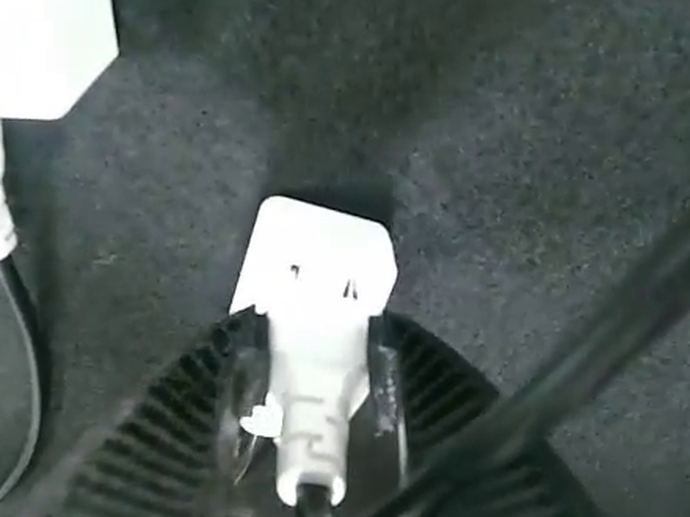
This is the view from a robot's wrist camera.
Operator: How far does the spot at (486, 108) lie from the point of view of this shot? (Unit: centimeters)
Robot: 14.1 cm
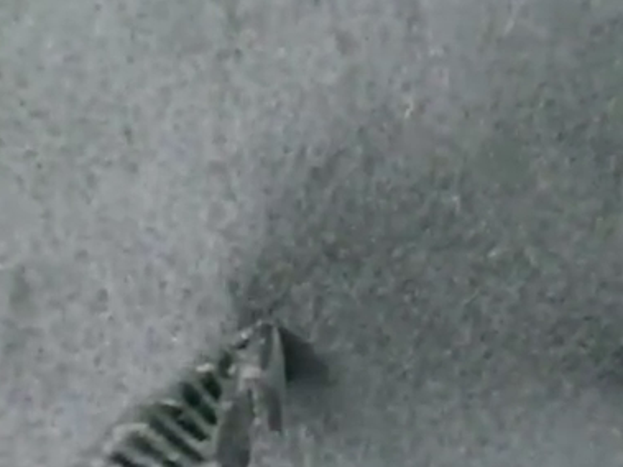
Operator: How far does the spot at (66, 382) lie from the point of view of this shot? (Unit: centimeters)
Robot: 11.5 cm
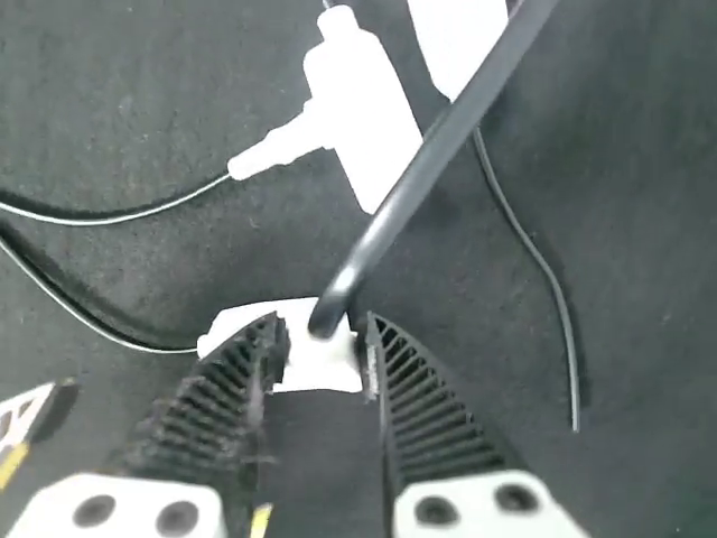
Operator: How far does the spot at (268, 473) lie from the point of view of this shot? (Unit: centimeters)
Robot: 23.0 cm
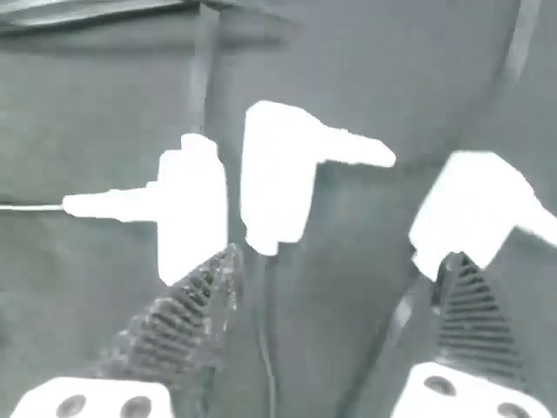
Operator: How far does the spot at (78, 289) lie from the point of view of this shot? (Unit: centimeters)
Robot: 16.8 cm
